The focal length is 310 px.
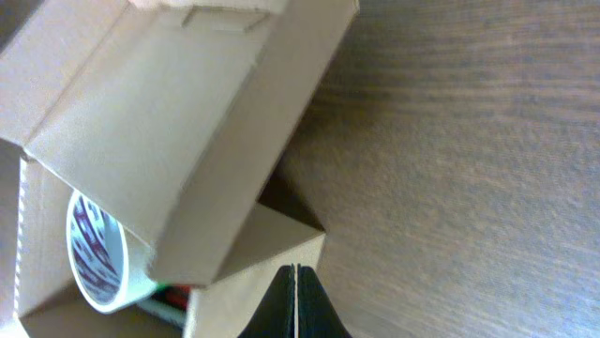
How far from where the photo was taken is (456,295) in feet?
0.508

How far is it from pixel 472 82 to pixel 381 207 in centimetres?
7.9

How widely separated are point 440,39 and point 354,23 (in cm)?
5.0

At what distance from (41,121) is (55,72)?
33 millimetres

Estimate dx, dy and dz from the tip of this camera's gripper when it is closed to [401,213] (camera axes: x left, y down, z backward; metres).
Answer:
(-0.058, -0.010, -0.073)

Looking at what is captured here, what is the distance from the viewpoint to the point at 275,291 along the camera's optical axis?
0.243 ft

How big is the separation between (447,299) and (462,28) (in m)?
0.137

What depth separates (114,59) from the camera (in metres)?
0.197

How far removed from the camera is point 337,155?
188 millimetres

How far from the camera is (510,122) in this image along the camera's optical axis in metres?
0.139

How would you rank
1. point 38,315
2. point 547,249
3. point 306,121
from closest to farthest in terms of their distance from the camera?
point 547,249
point 306,121
point 38,315

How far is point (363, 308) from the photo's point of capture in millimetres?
183

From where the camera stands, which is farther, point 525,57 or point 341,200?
point 341,200

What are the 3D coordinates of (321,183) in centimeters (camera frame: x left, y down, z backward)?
(-1.5, 1.0, -19.5)

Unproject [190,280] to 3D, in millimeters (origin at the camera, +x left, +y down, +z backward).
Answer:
(41, 43, -117)

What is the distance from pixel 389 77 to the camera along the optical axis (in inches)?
6.63

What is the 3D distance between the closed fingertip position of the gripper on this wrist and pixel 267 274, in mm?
66

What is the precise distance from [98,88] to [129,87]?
0.089 feet

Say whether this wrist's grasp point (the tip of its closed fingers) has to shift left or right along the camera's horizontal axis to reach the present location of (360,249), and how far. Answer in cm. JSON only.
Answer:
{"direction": "right", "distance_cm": 3.8}

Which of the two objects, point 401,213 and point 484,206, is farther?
point 401,213

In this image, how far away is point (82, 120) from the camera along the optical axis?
0.185 meters

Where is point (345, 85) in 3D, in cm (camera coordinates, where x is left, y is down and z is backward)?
(-2.9, -4.9, -18.3)

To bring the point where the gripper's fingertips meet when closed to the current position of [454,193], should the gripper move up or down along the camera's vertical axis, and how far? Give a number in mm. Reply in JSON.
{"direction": "up", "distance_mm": 22}

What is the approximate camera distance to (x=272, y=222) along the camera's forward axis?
188 mm

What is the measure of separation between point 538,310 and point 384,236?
0.075 meters

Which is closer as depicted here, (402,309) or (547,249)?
(547,249)

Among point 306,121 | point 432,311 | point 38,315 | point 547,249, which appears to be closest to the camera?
point 547,249
